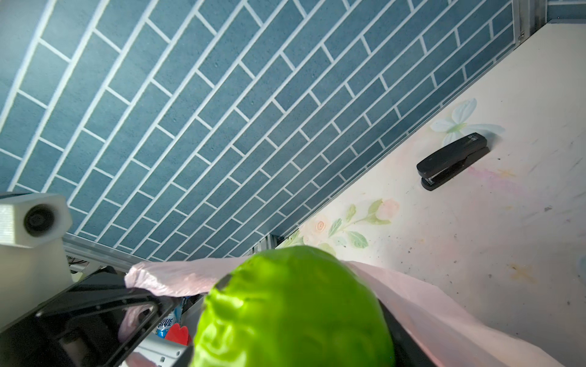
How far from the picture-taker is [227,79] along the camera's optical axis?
0.373m

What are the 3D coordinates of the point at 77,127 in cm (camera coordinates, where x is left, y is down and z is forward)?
(39.3, -10.6, 36.7)

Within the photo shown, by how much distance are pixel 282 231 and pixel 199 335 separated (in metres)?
0.575

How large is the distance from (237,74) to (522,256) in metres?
0.486

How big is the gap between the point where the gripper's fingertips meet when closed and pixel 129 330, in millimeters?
158

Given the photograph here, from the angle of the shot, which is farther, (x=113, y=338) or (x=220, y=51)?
(x=220, y=51)

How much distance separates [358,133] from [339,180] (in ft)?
0.424

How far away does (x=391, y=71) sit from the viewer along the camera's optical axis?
42.8 cm

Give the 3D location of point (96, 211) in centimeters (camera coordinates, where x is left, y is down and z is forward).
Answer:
(45.8, 4.1, 46.8)

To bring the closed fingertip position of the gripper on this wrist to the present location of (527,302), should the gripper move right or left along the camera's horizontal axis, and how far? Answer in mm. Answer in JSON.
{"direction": "right", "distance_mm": 261}

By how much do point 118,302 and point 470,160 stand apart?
0.471 m

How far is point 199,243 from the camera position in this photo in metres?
0.589

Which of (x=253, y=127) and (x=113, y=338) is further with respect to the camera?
(x=253, y=127)

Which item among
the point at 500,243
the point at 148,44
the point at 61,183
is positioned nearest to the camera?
the point at 500,243

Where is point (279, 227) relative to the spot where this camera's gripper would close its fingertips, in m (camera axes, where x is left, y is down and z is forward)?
(0.052, 0.053, 0.527)

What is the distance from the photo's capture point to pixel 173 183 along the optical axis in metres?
0.468

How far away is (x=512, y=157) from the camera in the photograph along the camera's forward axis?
1.022ft

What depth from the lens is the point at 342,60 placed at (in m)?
0.396

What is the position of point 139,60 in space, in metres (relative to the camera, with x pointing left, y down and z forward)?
(0.256, -0.198, 0.333)

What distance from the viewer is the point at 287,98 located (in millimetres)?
413

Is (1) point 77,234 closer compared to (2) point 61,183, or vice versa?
(2) point 61,183

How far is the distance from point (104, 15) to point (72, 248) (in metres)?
0.481

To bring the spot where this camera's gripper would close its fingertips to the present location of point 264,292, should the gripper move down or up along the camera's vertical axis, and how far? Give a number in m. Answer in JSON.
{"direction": "up", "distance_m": 0.024}

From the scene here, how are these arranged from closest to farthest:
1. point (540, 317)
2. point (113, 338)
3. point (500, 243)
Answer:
point (113, 338) → point (540, 317) → point (500, 243)

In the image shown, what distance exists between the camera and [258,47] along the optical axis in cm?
35.6

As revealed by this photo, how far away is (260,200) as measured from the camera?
54.5 cm

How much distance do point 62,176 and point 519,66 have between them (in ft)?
2.931
